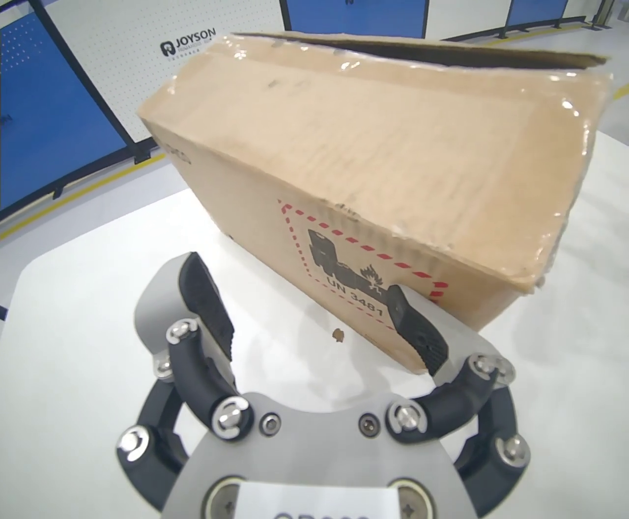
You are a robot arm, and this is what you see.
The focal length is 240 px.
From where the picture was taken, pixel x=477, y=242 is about 3 inches away.
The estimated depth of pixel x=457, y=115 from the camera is 4 inches.
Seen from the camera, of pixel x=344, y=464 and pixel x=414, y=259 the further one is pixel x=414, y=259.
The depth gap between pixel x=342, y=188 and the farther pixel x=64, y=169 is 61 inches.
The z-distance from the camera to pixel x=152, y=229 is 14 inches.
